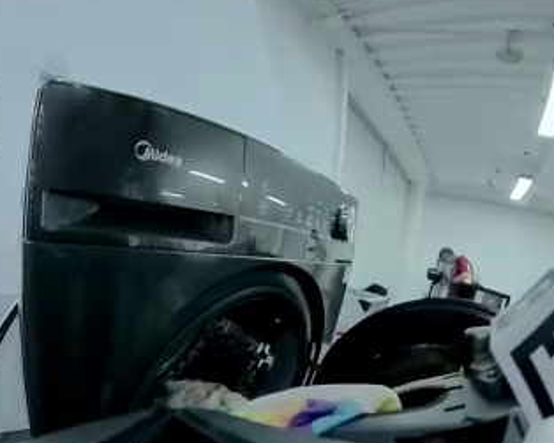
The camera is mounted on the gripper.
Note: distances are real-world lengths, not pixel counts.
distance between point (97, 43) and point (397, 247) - 521.2 centimeters
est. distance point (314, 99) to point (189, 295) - 199.0 centimeters
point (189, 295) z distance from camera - 24.8 centimeters
